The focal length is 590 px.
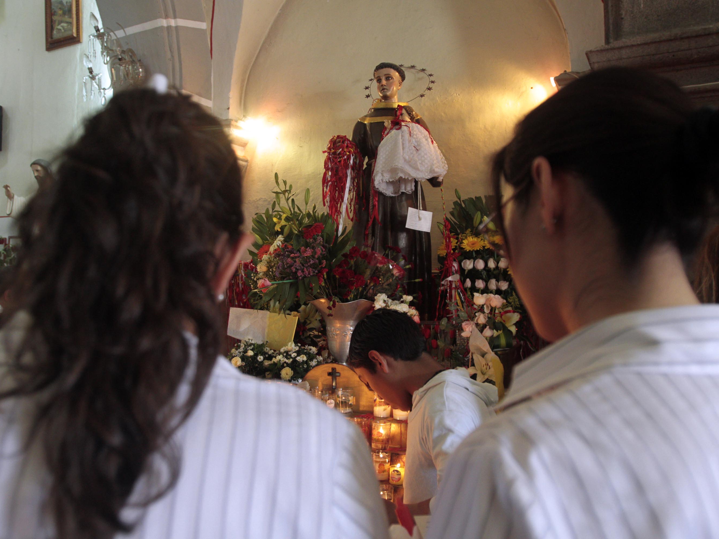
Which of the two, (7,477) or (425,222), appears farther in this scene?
(425,222)

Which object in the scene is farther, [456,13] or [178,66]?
[456,13]

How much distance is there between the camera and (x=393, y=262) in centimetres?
351

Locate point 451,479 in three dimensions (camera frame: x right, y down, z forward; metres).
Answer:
(0.10, 0.22, 0.62)

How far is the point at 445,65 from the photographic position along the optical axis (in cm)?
498

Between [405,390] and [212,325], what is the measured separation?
1.54 meters

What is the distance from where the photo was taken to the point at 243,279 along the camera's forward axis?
12.7 feet

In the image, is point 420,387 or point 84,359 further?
point 420,387

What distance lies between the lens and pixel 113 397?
19.2 inches

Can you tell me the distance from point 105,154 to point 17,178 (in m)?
8.19

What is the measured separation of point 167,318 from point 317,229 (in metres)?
2.86

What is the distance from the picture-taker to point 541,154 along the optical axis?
71 cm

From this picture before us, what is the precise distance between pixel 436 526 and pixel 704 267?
1.13 m

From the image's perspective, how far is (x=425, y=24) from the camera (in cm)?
506

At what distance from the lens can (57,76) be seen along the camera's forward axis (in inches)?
283

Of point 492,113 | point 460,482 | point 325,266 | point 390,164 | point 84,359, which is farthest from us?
point 492,113

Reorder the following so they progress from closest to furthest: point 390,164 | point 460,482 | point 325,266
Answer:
point 460,482 < point 325,266 < point 390,164

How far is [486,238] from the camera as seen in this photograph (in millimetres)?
3374

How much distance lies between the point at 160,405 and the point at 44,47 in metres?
8.29

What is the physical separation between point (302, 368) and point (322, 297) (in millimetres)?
556

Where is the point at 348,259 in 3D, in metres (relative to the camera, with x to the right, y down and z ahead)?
(-0.06, -0.06, 3.38)

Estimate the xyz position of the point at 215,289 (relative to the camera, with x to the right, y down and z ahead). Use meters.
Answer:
(-0.15, 0.02, 0.61)

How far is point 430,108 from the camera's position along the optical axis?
502 centimetres
